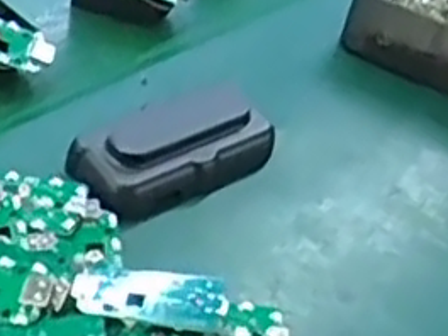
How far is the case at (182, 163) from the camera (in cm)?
49.2
